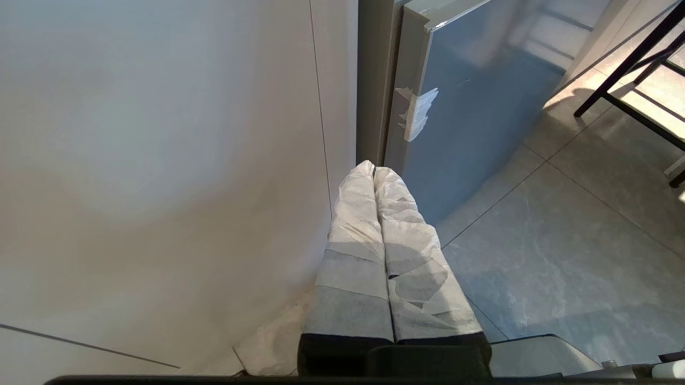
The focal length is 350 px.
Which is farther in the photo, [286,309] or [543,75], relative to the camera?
[286,309]

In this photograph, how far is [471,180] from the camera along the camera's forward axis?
3.338 feet

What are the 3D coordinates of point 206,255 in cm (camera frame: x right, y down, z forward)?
(-21.2, 9.1, 53.3)

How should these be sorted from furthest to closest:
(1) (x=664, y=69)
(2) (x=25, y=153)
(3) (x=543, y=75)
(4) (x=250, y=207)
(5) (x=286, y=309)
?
(1) (x=664, y=69) > (5) (x=286, y=309) > (3) (x=543, y=75) > (4) (x=250, y=207) > (2) (x=25, y=153)

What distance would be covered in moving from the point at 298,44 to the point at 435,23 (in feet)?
0.516

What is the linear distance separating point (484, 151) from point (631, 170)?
0.769m

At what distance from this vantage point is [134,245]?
1.360 feet

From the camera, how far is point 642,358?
93.2 centimetres

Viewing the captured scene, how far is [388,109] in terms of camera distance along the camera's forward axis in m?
0.535

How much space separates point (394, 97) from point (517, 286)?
2.688ft

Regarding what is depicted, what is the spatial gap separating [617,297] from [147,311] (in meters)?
1.227

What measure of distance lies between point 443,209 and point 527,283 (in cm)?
34.4

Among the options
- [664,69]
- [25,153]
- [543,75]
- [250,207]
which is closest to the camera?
[25,153]

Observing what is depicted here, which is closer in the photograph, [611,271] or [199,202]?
[199,202]

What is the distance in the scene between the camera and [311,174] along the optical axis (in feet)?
1.884

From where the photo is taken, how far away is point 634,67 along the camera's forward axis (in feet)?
4.022

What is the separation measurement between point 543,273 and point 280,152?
0.964 m

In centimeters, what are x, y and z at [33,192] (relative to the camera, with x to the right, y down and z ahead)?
(-26.7, -0.3, 29.6)

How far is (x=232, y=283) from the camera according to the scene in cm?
66.9

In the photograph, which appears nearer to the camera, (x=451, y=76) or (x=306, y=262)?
(x=451, y=76)

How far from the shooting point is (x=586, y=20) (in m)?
0.712

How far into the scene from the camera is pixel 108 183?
33.6cm

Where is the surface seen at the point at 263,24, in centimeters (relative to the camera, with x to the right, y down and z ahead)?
(-7.7, -16.4, 32.9)
